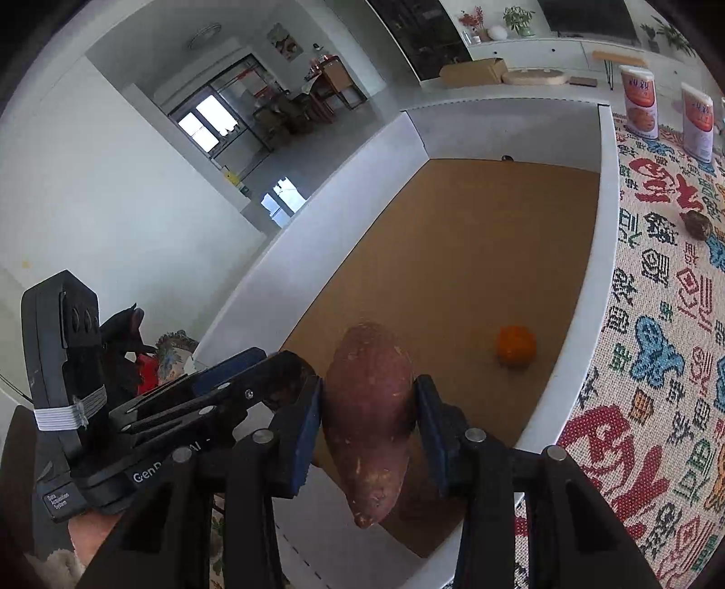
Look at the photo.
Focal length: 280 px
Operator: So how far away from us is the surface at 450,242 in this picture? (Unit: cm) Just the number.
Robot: 27.9
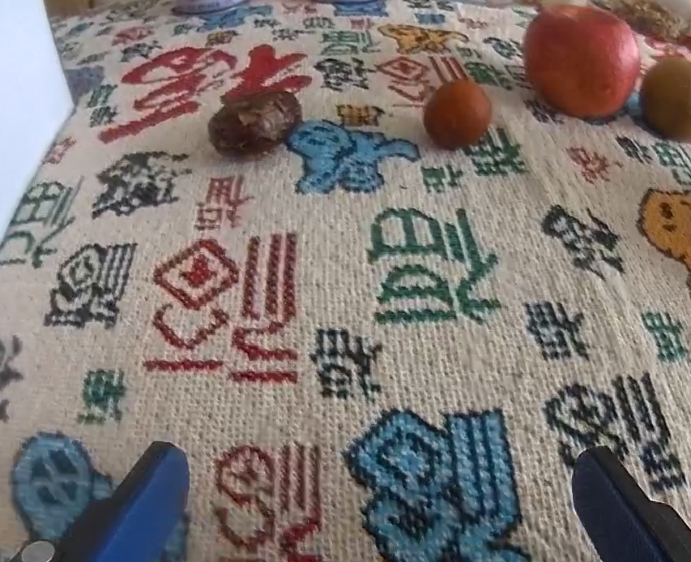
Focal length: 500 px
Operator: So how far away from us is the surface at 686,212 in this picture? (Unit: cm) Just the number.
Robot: 19.0
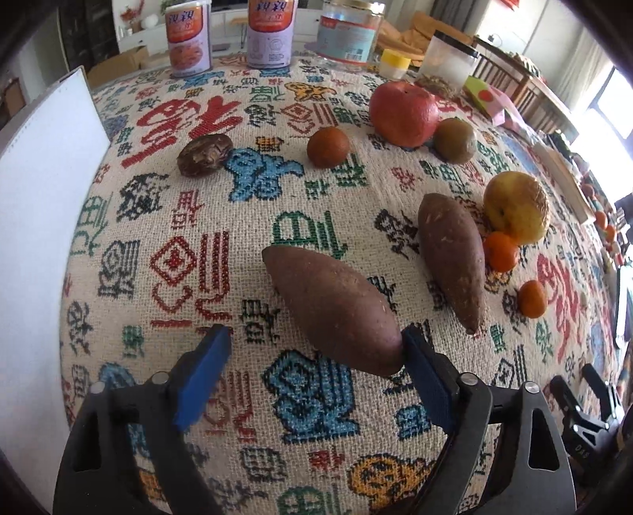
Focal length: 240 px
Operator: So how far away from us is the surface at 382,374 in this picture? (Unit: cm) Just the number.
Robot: 9.8
